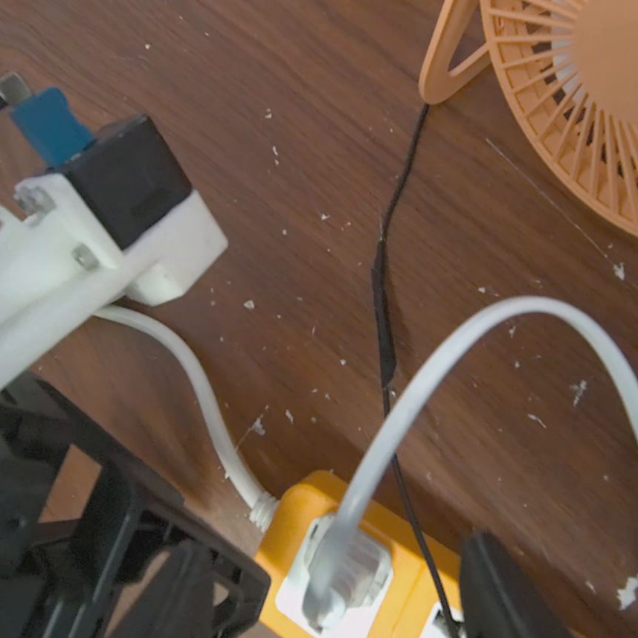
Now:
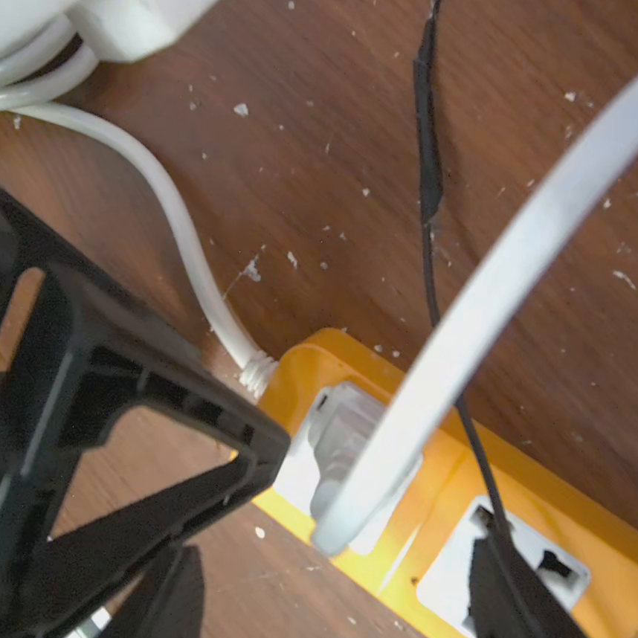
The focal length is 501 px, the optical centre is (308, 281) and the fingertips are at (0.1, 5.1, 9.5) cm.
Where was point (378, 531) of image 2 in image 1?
out of view
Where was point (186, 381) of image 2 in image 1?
[196, 532]
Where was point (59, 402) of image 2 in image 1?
[118, 552]
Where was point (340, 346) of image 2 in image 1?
[327, 485]
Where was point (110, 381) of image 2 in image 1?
[147, 534]
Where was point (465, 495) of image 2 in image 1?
[428, 602]
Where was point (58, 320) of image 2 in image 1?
[118, 494]
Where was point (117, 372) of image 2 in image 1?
[151, 527]
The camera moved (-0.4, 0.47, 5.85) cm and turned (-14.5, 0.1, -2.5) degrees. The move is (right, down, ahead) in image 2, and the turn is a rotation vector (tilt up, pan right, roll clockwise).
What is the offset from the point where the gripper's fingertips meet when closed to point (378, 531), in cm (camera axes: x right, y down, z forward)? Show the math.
Same point in image 1: out of view, so can't triangulate
Depth by eye: about 13.5 cm
Right of the camera: about 1.9 cm
Down from the camera: about 6.3 cm
Offset = (right, down, depth) - fingertips = (1.9, 6.3, 13.5) - (0.1, 5.1, 9.5) = (1.8, 1.2, 4.0) cm
Would the fingertips close on that exact spot? no
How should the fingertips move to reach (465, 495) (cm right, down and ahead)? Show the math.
Same point in image 1: (428, 602)
Lens distortion: small
Without the rotation = (428, 602) rotated by (14.5, -0.1, 2.5) degrees = (403, 449)
Shift in x = 403 - 465 = -62 px
Pixels from centre = 403 - 308 = 95 px
Depth = (focal length * move right - pixels from centre * move ahead) / shift = (501 * (-0.4) - 95 * 5.85) / (-62) = (-200.4 - 555.75) / (-62) = -756.15 / (-62) = 12.2 cm
Right of the camera: about 3.8 cm
Down from the camera: about 4.9 cm
Offset = (right, down, depth) - fingertips = (3.8, 4.9, 12.2) - (0.1, 5.1, 9.5) = (3.7, -0.2, 2.7) cm
Would the fingertips close on that exact spot? no
